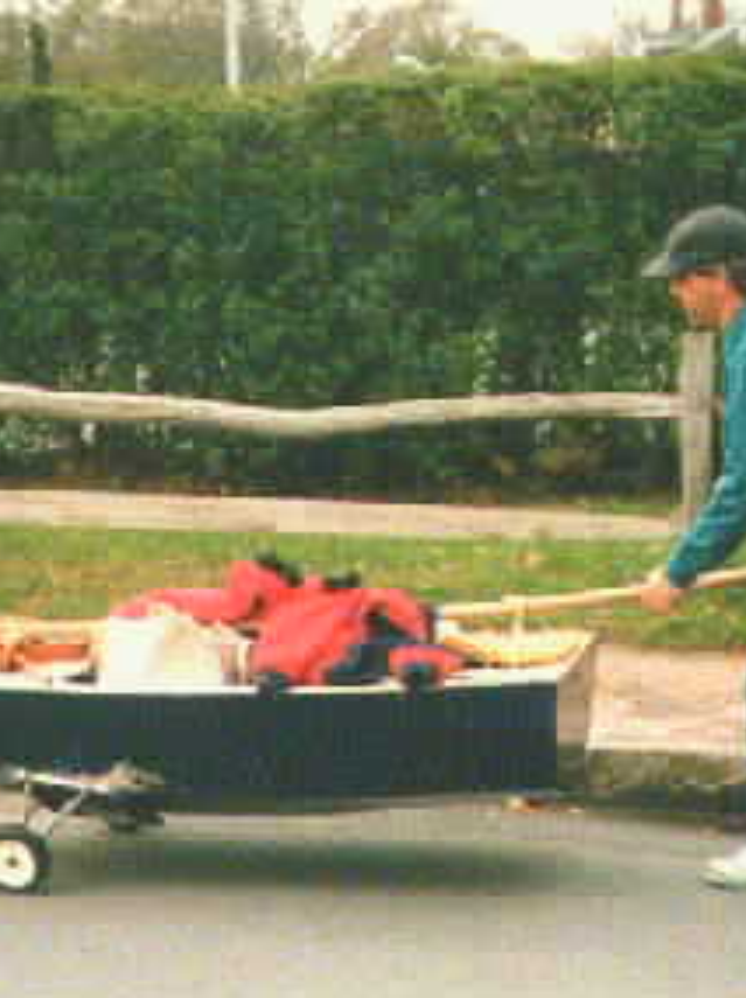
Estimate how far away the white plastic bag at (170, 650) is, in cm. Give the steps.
Edges: (97, 656), (224, 656)
Real span ≈ 34.4 cm
Span in the image = 224 - 97 = 127 px
Focal length ≈ 2040 px
Distance from the camera = focal length × real span / span in the image = 2040 × 34.4 / 127 = 552.6 cm
